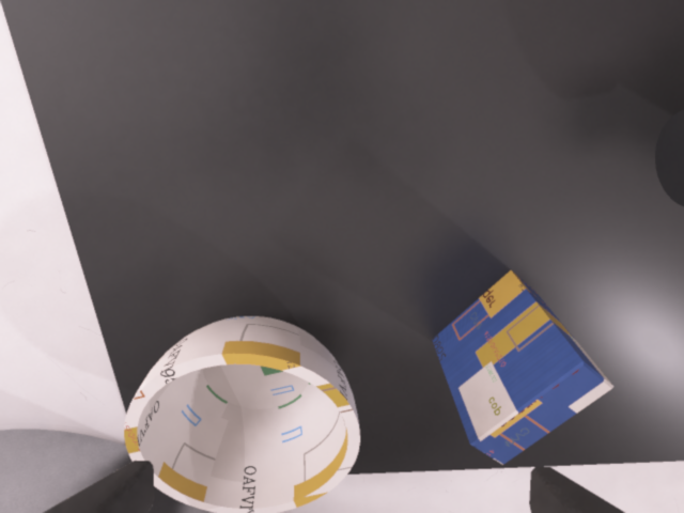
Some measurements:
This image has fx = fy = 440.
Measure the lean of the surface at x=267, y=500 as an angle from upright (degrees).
1°
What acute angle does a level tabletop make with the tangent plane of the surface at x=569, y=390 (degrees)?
0°
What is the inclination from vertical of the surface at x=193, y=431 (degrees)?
24°
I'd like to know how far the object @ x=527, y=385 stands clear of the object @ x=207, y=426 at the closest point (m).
0.037 m
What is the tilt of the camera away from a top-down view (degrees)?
28°
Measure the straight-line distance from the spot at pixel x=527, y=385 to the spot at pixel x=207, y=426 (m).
0.139 m
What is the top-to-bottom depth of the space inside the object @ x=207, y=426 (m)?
0.041 m
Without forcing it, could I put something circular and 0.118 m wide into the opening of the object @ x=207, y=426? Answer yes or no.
No
